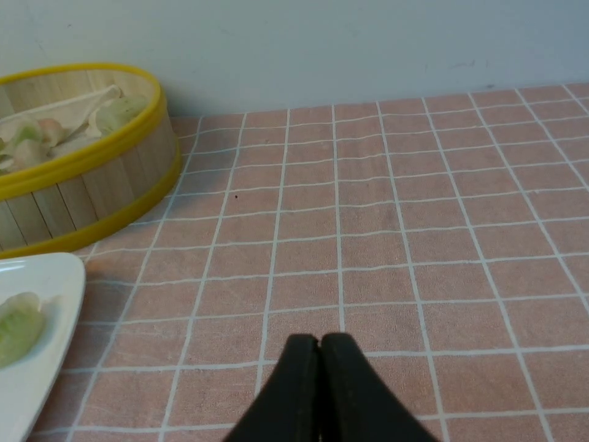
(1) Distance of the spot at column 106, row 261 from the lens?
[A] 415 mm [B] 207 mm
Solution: A
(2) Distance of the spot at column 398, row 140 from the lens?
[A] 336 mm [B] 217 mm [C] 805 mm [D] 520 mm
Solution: D
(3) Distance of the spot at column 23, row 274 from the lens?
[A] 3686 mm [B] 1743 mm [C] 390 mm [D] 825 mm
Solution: C
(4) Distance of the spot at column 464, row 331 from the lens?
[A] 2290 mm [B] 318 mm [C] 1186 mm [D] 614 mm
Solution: B
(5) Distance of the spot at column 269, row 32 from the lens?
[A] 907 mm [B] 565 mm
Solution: B
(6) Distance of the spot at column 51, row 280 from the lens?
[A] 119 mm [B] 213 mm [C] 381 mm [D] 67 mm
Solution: C
